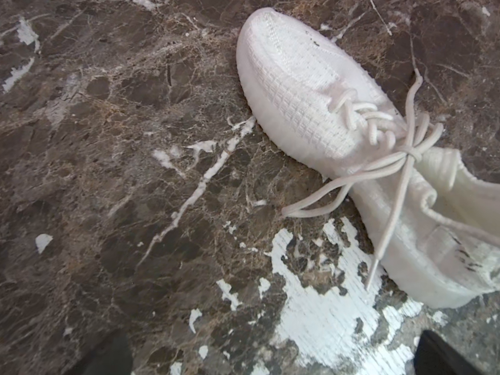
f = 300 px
Input: To bring the knot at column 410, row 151 and the gripper together by moving only the knot, which way should it go in the camera view: right or left?
Output: left
Input: Which way must the camera pan, left or right, for the white shoe to leave the frame without ever passing the middle?
Output: left
Input: Would a small pan to the right move the white shoe closer to the edge of the picture?
Output: no
Input: Counting pixel columns from the left edge, does the knot come after the middle column?
Output: yes
